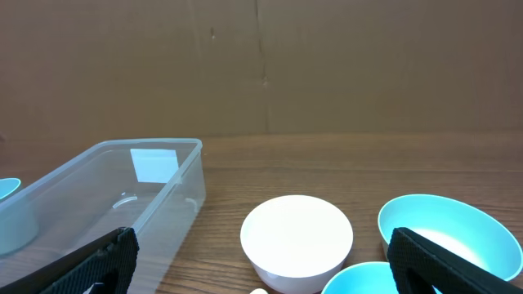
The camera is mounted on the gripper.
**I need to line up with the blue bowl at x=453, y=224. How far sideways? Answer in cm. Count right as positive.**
22.4

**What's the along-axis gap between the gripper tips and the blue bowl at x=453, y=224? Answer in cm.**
16.9

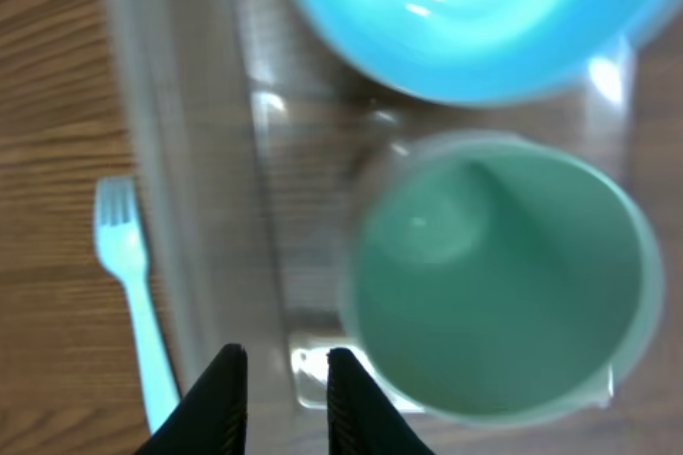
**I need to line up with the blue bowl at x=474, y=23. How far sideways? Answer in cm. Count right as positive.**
7.0

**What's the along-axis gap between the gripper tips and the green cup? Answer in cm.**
6.3

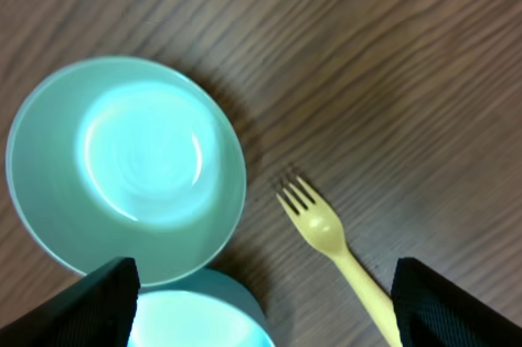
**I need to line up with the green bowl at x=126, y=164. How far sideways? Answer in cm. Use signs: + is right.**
-8.4

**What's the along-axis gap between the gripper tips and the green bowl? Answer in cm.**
12.5

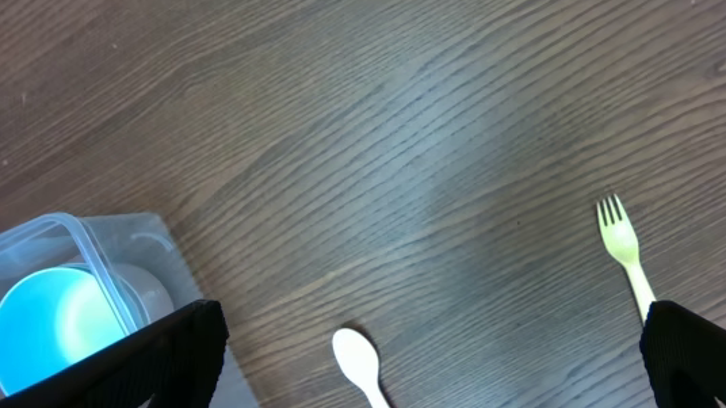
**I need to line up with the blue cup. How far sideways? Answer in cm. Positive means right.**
-31.4

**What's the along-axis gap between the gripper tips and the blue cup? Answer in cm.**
20.6

